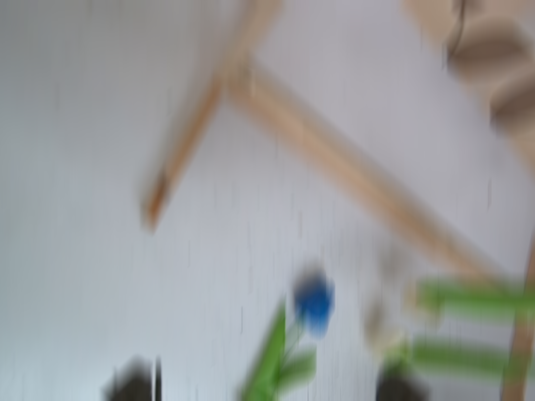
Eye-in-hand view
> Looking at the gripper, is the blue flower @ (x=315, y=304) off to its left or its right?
Right
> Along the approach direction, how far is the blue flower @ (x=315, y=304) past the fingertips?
15.1 centimetres
